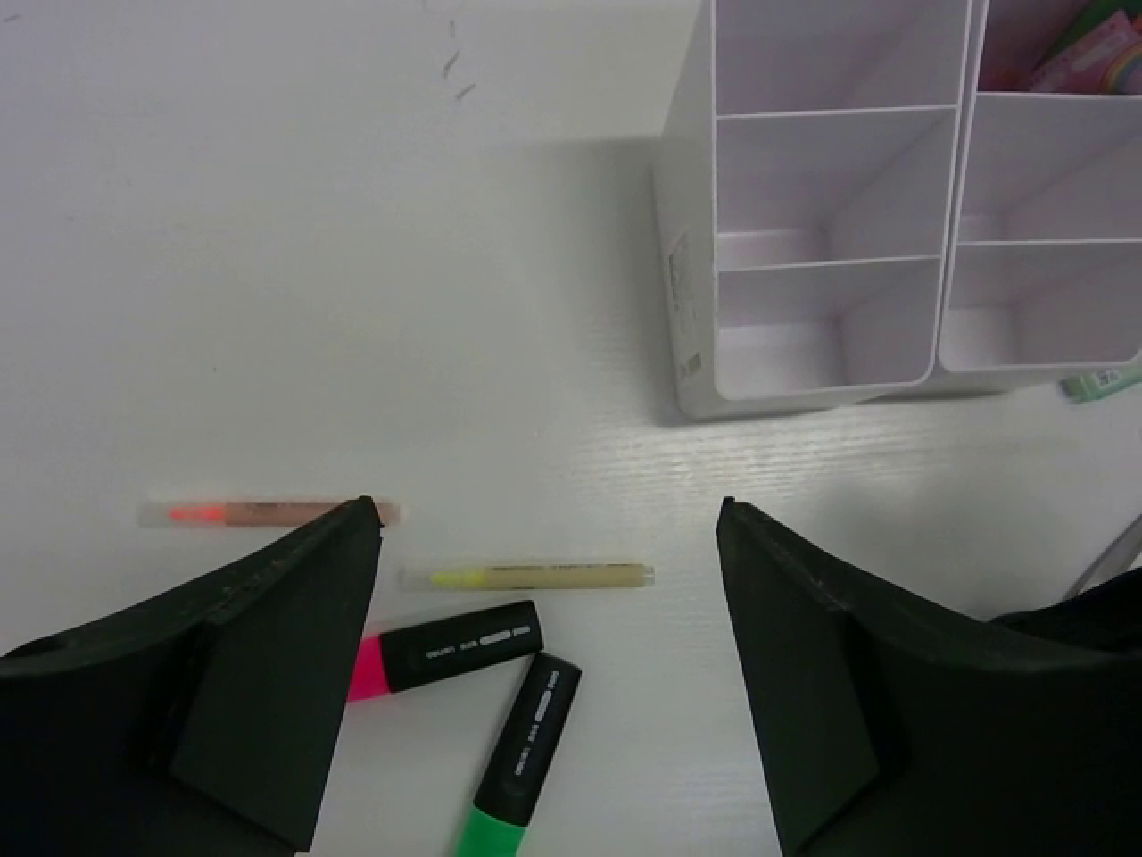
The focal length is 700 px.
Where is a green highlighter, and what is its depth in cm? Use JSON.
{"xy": [509, 790], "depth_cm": 31.2}
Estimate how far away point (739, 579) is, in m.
0.135
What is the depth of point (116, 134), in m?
0.350
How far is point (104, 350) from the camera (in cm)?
33.7
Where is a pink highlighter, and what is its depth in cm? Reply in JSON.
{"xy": [405, 659], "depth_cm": 31.5}
